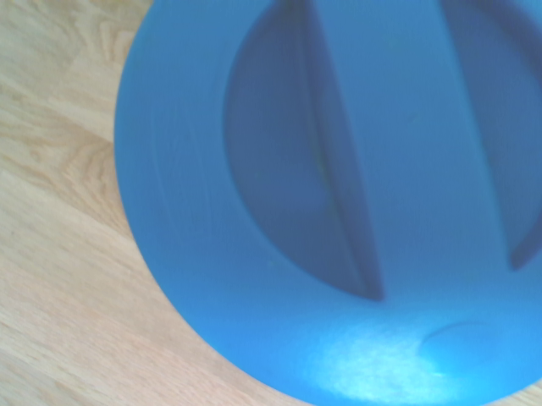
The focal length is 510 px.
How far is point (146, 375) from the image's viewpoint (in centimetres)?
34.5

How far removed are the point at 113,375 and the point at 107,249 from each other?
0.084 m

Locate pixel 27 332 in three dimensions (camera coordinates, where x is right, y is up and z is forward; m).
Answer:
(-0.161, -0.086, 0.344)

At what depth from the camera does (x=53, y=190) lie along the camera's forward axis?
354 mm

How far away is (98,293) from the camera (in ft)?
1.145

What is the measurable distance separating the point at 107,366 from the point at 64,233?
94mm

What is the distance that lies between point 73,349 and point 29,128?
0.154 meters

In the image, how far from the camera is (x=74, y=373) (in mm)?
343

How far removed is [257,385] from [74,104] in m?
0.232

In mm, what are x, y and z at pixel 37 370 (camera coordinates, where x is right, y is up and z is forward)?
(-154, -110, 342)

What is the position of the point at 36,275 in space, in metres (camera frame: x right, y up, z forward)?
(-0.157, -0.048, 0.348)

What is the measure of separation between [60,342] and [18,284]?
1.91 inches

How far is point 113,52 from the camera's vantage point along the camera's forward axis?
1.200ft

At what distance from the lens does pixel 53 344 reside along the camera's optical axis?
0.344 m

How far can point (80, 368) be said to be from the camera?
1.127ft

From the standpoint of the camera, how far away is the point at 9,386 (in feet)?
1.115

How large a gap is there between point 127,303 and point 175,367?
5.4 centimetres

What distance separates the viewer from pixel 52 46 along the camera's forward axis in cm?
36.4
